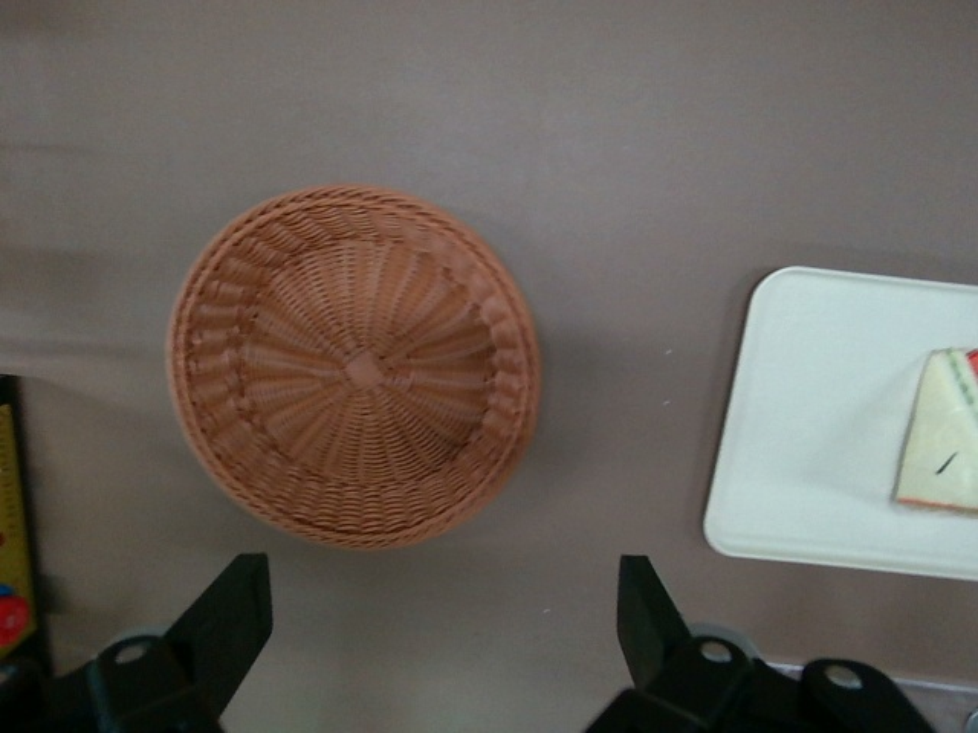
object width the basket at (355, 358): 28.9 cm
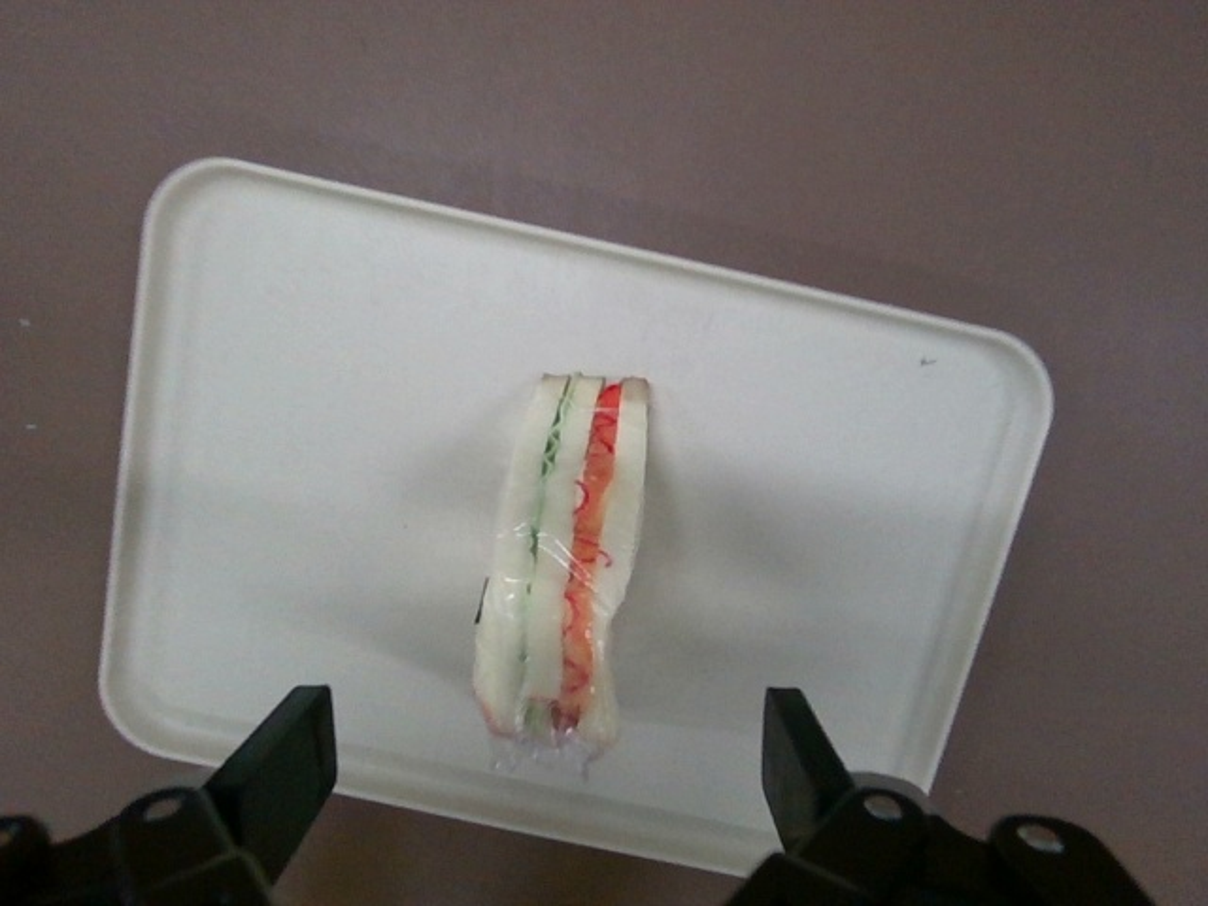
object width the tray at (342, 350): 26.7 cm
